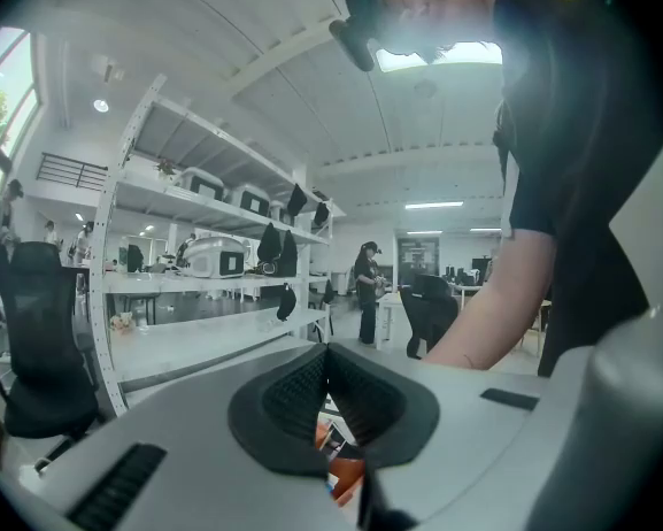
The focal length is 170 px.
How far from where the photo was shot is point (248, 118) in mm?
1421

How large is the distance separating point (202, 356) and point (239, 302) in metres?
3.364

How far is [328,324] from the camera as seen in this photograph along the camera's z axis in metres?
2.116

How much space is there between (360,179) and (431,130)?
5.324 feet

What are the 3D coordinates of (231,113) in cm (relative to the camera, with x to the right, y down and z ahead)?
(-100.7, -157.3, 125.9)

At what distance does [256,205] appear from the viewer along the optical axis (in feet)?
3.725

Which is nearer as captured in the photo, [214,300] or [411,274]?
[214,300]

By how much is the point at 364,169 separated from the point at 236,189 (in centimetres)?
223.8

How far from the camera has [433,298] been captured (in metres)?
1.053

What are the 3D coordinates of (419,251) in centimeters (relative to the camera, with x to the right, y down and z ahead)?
(286.5, -45.5, 530.9)

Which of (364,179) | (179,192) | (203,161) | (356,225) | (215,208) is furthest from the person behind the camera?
(356,225)

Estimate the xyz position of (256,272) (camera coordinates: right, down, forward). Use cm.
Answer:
(-72.8, 7.5, 160.2)

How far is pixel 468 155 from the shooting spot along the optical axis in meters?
1.928

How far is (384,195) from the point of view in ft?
12.764

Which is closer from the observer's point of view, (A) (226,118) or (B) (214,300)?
(A) (226,118)

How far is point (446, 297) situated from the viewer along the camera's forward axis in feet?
3.237

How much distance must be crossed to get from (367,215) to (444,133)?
10.744 feet

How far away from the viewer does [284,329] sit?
1.314 metres

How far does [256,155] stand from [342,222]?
4607mm

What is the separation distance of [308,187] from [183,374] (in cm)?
272.4

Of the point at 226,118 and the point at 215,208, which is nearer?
the point at 215,208

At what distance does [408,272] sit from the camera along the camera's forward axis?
545.1 cm

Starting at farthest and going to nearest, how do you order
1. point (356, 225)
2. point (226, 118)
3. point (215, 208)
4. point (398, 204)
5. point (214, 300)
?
1. point (356, 225)
2. point (398, 204)
3. point (214, 300)
4. point (226, 118)
5. point (215, 208)
